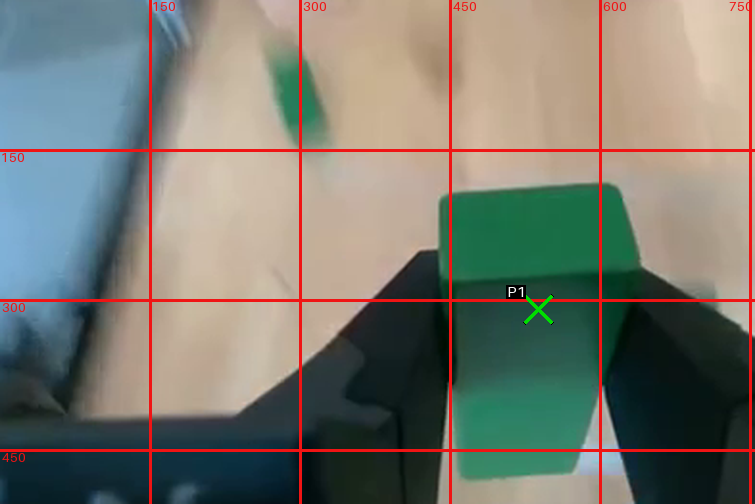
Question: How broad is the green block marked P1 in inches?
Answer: 0.9 in.

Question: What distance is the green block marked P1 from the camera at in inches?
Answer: 3.2 in.

